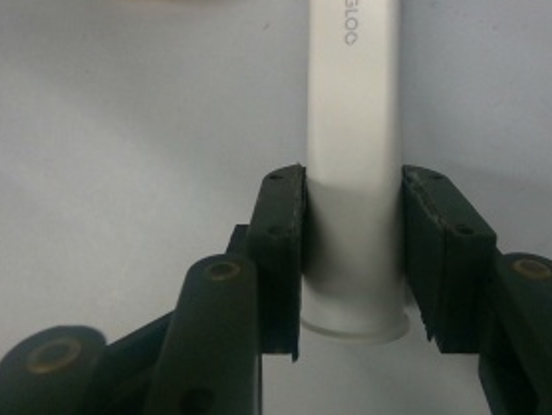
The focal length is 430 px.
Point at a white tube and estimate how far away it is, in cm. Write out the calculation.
Position in the image: (352, 310)
Edge pixels: (308, 140), (398, 140)
Apparent size = 398 - 308 = 90 px
Physical size ≈ 1.7 cm
Depth = focal length × physical size / apparent size = 430 × 1.7 / 90 = 8.1 cm
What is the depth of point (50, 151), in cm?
14.2
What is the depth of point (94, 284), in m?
0.142
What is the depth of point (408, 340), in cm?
11.4
